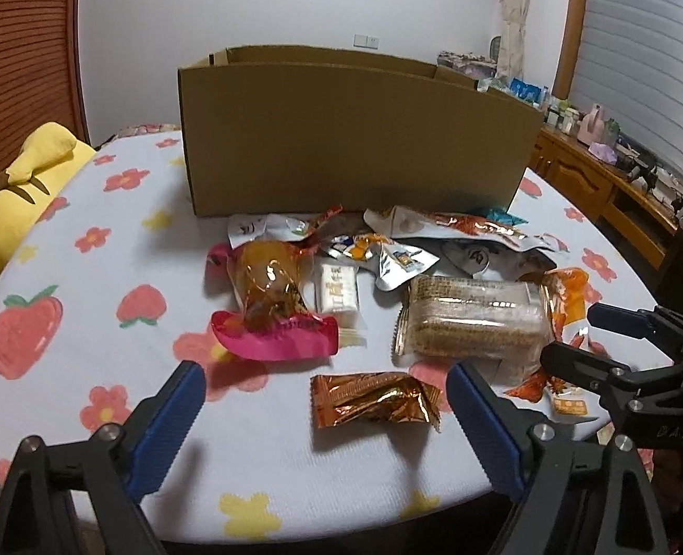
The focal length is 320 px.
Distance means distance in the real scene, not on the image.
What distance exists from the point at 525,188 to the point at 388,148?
0.276m

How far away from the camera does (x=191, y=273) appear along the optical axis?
0.197 meters

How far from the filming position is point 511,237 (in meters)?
0.217

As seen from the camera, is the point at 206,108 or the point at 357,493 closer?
the point at 357,493

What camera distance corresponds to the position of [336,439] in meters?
0.134

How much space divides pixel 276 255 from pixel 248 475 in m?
0.113

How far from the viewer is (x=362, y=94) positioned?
0.628 feet

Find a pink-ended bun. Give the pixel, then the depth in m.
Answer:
(273, 310), 0.155 m

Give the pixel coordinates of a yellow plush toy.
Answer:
(23, 190)

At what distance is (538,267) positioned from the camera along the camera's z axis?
216mm

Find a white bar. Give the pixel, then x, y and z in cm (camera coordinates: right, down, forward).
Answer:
[339,295], at (-0.1, 1.0, 18.1)

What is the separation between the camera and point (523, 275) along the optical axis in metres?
0.216

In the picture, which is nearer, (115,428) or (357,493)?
(115,428)

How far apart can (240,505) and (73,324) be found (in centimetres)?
15.2

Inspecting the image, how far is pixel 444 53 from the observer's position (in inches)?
69.59

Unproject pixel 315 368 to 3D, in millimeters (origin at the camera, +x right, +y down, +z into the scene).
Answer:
(-13, 47, 162)

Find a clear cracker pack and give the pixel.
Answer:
[474,321]

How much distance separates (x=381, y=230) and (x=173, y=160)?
10.38 inches

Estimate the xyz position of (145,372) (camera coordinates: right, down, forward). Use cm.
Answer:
(-10.3, 5.1, 14.1)

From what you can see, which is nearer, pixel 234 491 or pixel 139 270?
pixel 234 491

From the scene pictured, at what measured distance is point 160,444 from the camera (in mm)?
70

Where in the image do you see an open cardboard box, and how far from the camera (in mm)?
(357, 138), 217 mm

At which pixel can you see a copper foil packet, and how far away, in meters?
(375, 399), 0.133 meters
